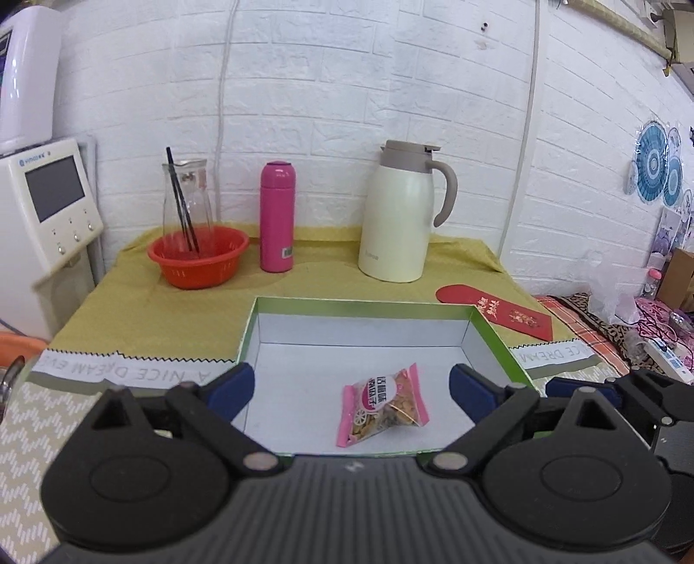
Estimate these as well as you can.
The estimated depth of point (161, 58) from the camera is 41.3 centimeters.
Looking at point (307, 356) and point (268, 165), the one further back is point (268, 165).
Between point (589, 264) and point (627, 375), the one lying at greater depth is point (589, 264).
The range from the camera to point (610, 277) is 75.0 centimeters.
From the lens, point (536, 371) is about 39.2 centimeters away.
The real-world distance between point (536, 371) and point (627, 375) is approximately 25.7 centimeters.
